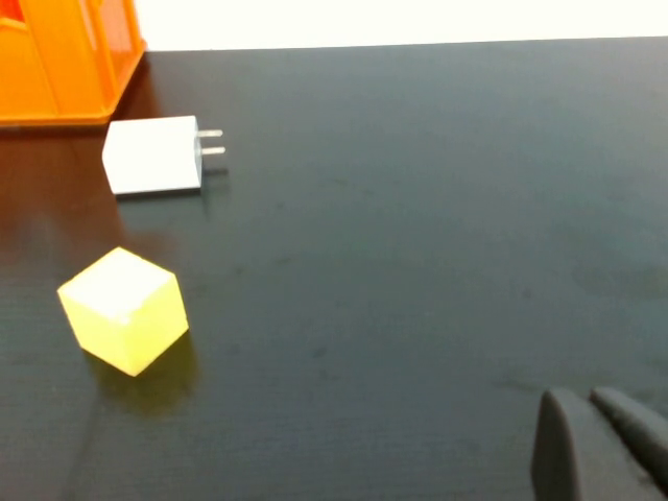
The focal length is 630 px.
(1) Can you see whether pixel <663, 185> or pixel <505, 84> is farther from the camera?
Solution: Pixel <505, 84> is more distant.
(2) What is the distance between the camera and pixel <277, 160>, in mm?
Solution: 416mm.
(3) Can you estimate how far pixel <319, 31> is from pixel <663, 185>, in mm?
Solution: Best guess: 312mm.
(4) Depth of pixel <418, 309> from the viewer, in mm?
Solution: I'd say 312mm.
(5) Check whether pixel <359, 273> lies at a greater depth than pixel <319, 31>.
Solution: nope
(6) the camera and pixel <27, 171> more than 1000mm apart?
Solution: nope
